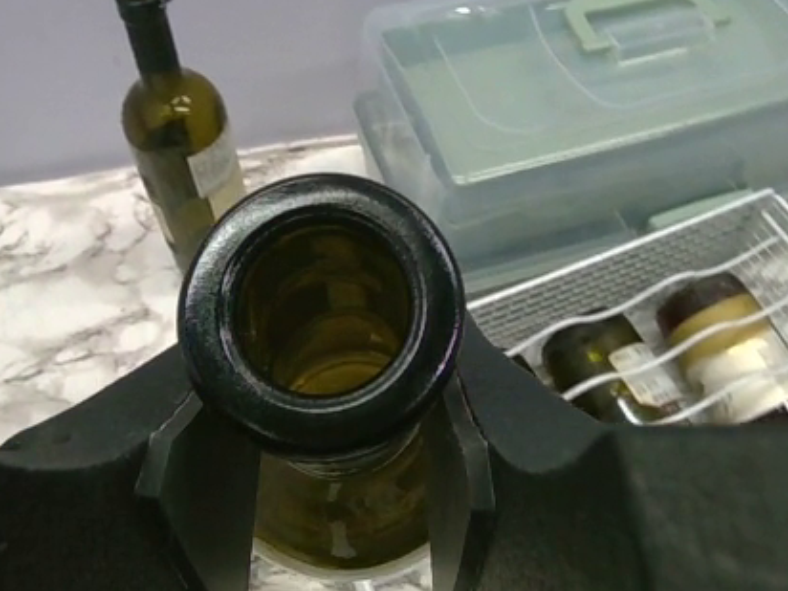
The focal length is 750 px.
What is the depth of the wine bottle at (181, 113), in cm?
52.4
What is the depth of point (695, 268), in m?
0.579
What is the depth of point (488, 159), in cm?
48.2
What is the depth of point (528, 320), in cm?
52.8
